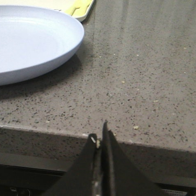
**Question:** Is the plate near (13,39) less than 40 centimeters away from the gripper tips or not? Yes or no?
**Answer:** Yes

